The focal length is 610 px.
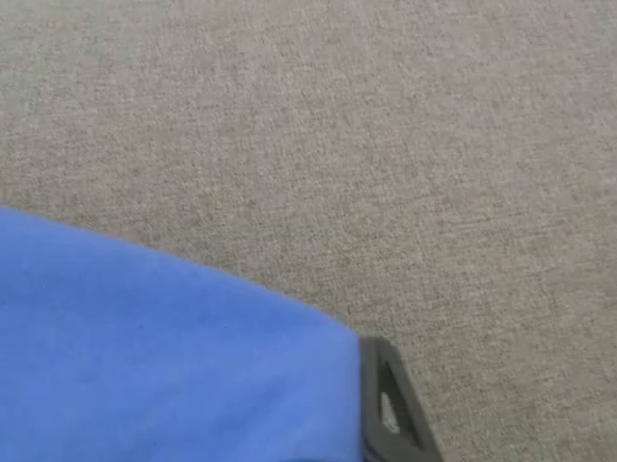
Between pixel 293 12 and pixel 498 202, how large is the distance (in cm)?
12.9

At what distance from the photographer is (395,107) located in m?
0.233

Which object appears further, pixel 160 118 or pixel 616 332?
pixel 160 118

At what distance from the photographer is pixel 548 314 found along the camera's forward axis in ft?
0.597

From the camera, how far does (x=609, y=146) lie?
0.222 meters

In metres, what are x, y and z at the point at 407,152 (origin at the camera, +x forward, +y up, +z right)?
(0.220, 0.028, 0.036)

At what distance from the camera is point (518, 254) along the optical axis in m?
0.195

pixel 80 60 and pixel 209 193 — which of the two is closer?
pixel 209 193

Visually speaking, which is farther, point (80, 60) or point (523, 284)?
point (80, 60)

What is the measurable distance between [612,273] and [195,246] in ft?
0.449

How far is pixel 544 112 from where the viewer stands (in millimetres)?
232

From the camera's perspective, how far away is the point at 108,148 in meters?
0.225

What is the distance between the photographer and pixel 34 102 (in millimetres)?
243

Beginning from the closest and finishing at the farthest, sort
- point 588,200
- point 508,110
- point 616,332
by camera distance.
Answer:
point 616,332
point 588,200
point 508,110

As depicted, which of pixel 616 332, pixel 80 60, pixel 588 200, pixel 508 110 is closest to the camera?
pixel 616 332

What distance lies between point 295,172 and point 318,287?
0.047 metres

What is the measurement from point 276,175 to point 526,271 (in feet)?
0.299

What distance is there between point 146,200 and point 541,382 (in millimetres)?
140

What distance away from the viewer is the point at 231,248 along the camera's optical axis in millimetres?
197

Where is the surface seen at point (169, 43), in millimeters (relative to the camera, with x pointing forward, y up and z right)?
(262, 78, -57)

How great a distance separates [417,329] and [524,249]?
0.158 feet

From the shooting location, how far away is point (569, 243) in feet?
0.646

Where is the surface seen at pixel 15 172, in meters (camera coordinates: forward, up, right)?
(0.220, 0.020, -0.102)
